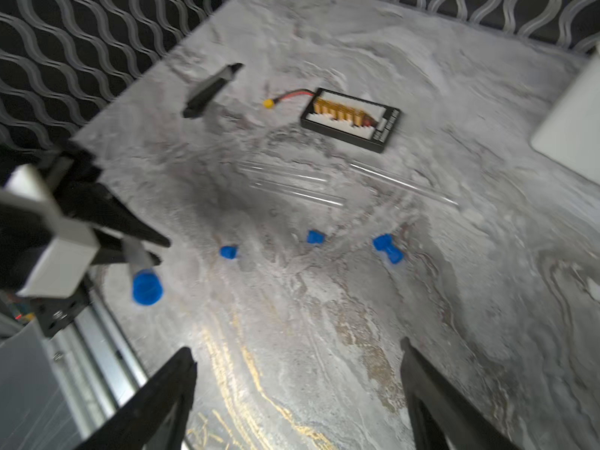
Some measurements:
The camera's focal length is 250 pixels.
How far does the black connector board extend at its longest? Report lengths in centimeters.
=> 14.4 cm
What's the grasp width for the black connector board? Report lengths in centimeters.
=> 7.1 cm
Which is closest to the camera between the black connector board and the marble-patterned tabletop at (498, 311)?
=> the marble-patterned tabletop
